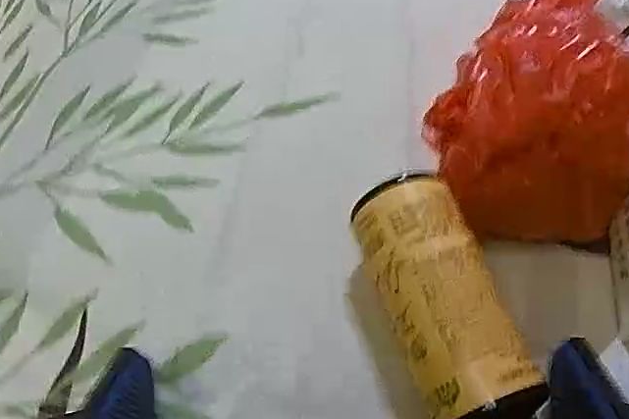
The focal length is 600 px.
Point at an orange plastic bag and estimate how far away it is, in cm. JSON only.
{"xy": [536, 127], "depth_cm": 11.9}
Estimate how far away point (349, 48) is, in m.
0.188
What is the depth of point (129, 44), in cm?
19.2
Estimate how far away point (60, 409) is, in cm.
11.9
